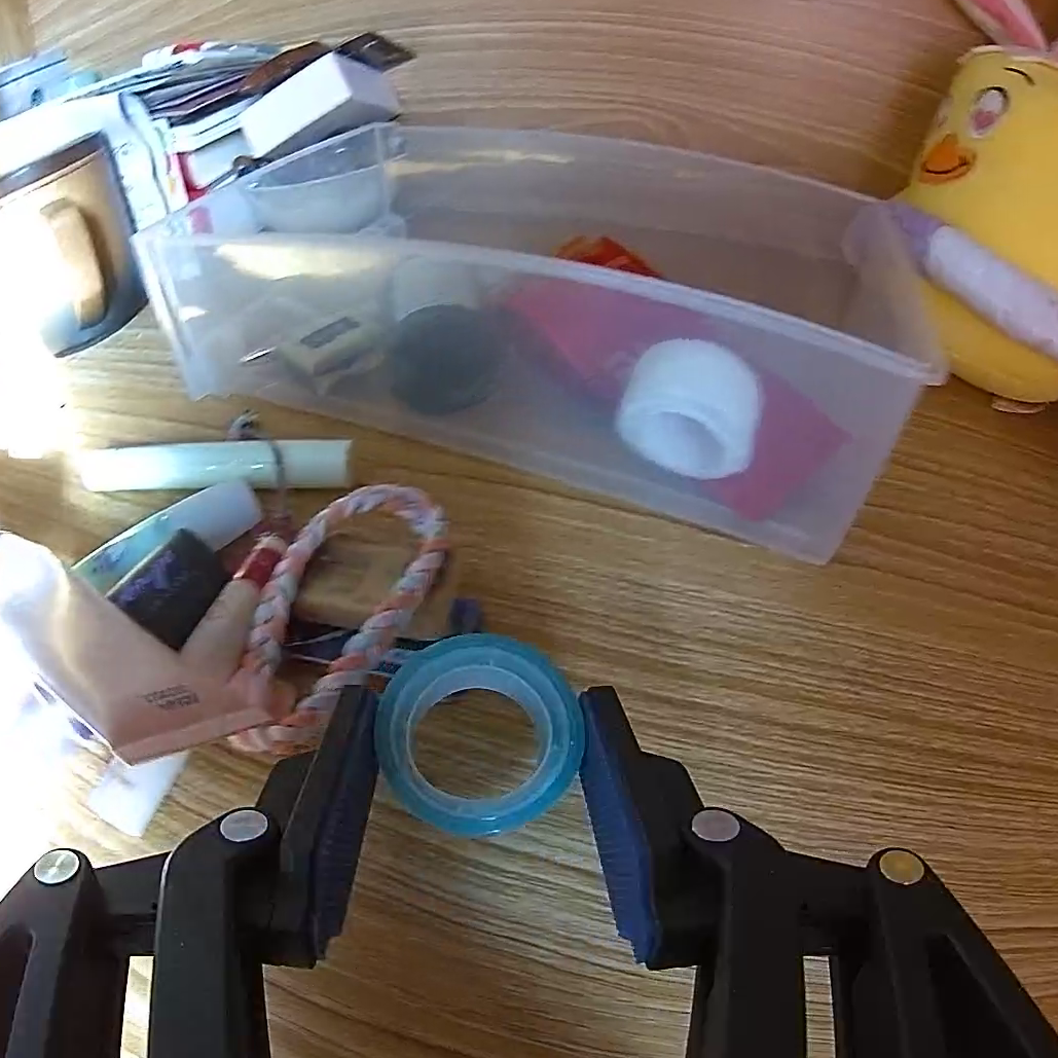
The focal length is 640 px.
Which way would you flick the blue tape roll at pixel [464, 663], right or left from the camera's view, to shrink its gap to the white bandage roll at pixel [692, 403]?
Answer: right
Looking through the camera, which side of the blue tape roll at pixel [464, 663] does the white bandage roll at pixel [692, 403] not sit on, left or right?
Answer: left
